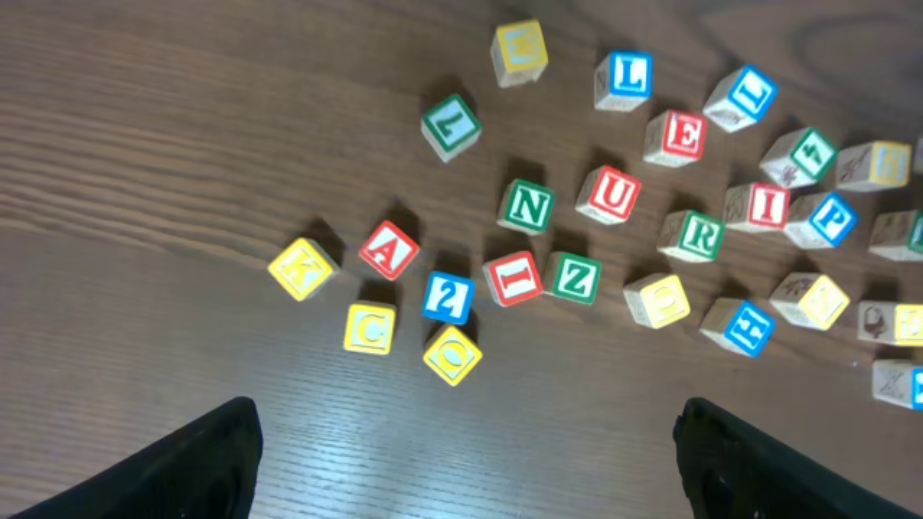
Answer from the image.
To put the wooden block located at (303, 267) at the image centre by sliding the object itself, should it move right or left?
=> right
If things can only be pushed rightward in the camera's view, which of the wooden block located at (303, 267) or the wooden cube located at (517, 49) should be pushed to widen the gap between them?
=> the wooden cube
